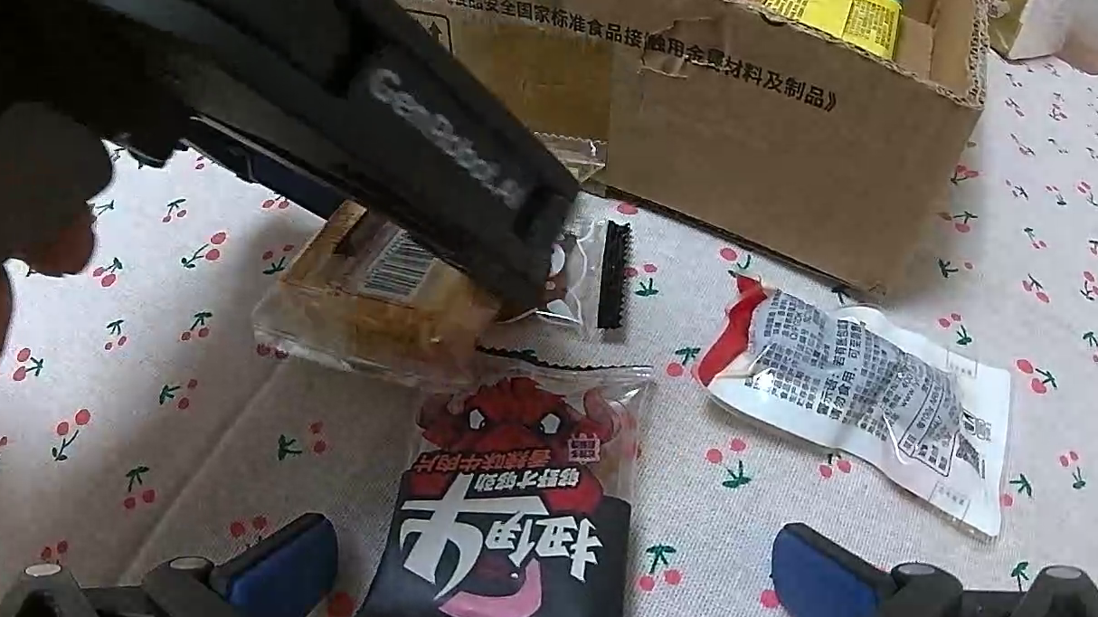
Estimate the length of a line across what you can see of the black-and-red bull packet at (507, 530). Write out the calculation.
True size ≈ 5.0 cm
Endpoints: (392, 520), (628, 541)
Apparent size = √((628 - 392)² + (541 - 520)²) = 237 px
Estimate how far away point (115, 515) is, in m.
0.15
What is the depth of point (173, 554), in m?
0.15
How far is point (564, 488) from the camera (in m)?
0.14
